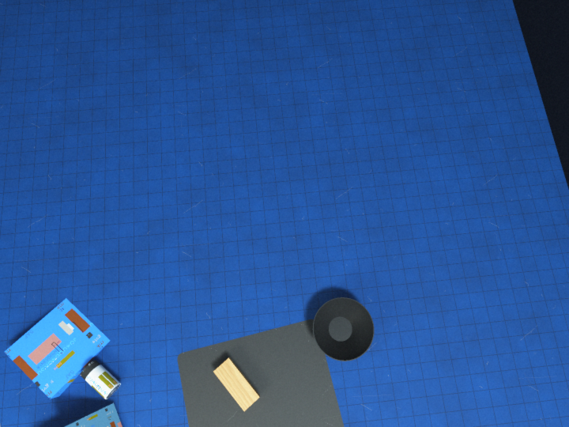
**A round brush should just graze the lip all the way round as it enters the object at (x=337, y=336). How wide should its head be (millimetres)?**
approximately 104 mm

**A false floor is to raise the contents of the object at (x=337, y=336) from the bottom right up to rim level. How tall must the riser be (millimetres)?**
approximately 38 mm

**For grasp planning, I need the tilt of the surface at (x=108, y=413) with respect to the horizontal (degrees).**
approximately 52 deg

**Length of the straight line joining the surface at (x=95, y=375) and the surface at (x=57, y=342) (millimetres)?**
approximately 97 mm

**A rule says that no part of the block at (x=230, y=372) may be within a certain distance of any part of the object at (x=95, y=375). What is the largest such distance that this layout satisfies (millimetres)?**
approximately 161 mm

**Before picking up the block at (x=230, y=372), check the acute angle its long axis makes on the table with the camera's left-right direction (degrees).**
approximately 49 deg

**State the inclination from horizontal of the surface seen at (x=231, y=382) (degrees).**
approximately 0 deg

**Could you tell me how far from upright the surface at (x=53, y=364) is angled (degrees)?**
approximately 76 deg

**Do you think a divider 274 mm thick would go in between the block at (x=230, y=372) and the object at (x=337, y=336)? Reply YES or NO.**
NO

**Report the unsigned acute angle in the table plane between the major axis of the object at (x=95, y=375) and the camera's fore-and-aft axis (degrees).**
approximately 54 deg

